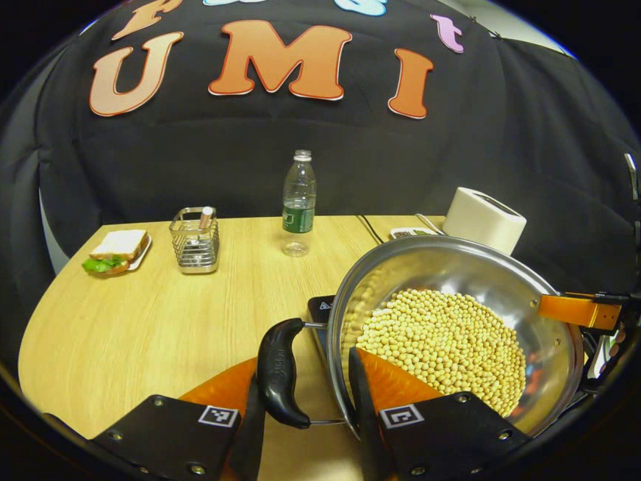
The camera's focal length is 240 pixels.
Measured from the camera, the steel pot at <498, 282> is 8.3 inches away.
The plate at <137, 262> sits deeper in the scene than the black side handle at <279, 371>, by 10.3 inches.
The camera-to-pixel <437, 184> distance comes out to 30.7 inches.
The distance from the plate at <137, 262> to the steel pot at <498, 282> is 23.0 inches.
